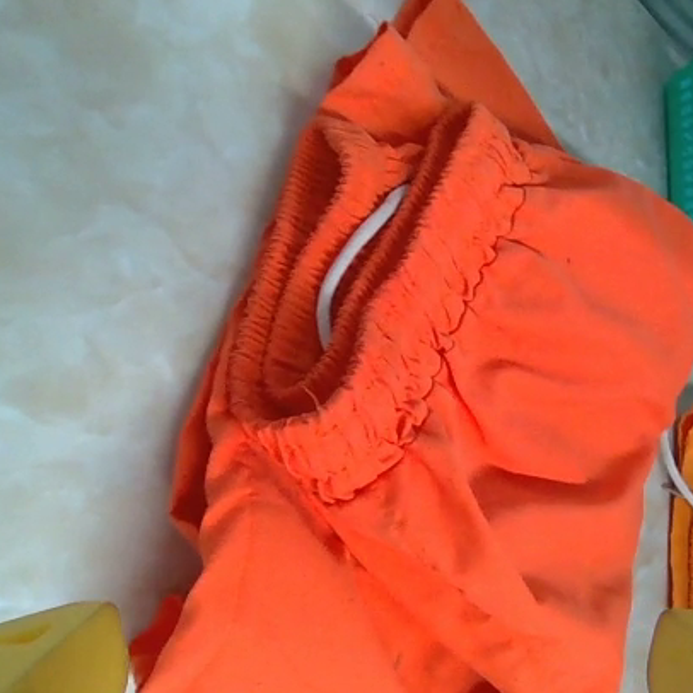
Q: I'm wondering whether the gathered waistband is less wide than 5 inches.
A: Yes.
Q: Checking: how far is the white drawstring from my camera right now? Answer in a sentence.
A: The picture puts the white drawstring at a depth of 9.6 inches.
